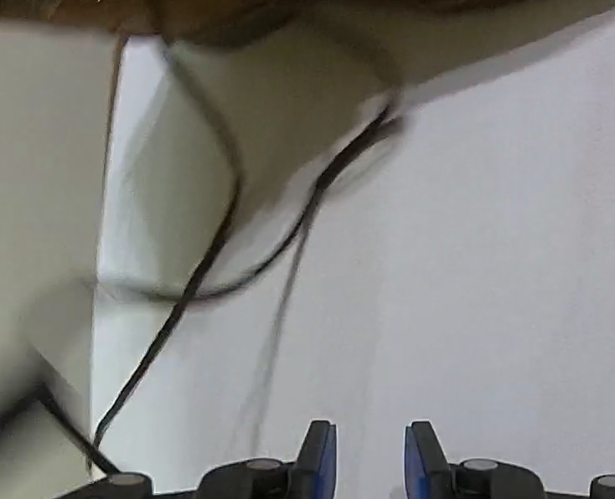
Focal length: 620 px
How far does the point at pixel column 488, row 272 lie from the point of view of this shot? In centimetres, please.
I'd say 21.6cm.
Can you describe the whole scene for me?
Several dark cables curve and cross in front of a plain, whitish surface, and parts of them are blurred. A brown edge runs along the top, with a shadowed area beneath it. At the bottom, two dark gripper fingers with bluish inner faces point upward.
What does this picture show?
It shows dark cables hanging in front of a pale surface, with the two dark fingers of a gripper at the bottom edge.
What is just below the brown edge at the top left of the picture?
Dark cables hang below the brown edge, in front of a pale surface.
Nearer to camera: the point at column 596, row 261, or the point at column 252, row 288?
The point at column 596, row 261, I think.
